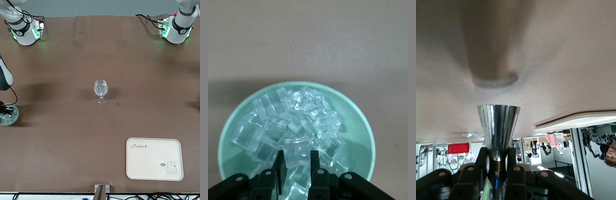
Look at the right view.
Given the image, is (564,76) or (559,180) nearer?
(559,180)

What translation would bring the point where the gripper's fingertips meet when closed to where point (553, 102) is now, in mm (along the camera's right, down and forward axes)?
(76, -60, 85)

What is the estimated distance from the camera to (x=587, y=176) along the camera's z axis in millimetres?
756

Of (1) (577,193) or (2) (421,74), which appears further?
(2) (421,74)

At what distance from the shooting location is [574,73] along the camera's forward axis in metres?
0.146

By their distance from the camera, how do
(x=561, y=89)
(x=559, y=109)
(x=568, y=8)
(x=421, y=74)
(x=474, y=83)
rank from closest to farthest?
(x=568, y=8), (x=421, y=74), (x=474, y=83), (x=561, y=89), (x=559, y=109)

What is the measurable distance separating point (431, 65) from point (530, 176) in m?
0.104

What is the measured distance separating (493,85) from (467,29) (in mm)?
79

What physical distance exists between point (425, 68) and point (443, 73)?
0.52 inches

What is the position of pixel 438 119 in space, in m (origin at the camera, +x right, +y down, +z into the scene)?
(-0.147, 0.037, 0.298)

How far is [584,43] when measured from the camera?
0.100 metres

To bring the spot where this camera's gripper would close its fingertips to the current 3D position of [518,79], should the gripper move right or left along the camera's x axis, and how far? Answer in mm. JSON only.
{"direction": "right", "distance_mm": 20}

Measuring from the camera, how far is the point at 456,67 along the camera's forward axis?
0.365 feet

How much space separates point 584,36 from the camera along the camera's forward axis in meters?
0.093

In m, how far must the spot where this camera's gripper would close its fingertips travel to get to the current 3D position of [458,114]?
0.140

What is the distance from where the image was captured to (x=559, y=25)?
0.269 ft

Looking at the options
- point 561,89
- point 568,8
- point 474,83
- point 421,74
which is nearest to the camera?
point 568,8

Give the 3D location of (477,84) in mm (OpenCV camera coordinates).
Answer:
(-35, -14, 147)

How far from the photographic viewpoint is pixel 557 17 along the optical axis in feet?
0.252

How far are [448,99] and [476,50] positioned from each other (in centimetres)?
10.8

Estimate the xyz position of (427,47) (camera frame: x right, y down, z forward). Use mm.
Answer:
(-49, -29, 87)

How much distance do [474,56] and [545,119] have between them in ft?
1.215

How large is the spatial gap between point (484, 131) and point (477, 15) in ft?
0.324

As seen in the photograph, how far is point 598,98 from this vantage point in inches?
9.89

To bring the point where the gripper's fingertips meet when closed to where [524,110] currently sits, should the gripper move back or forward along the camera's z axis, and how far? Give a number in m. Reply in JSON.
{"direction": "forward", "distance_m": 0.128}

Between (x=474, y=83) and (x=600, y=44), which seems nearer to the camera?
(x=600, y=44)

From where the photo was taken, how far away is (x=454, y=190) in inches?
3.37
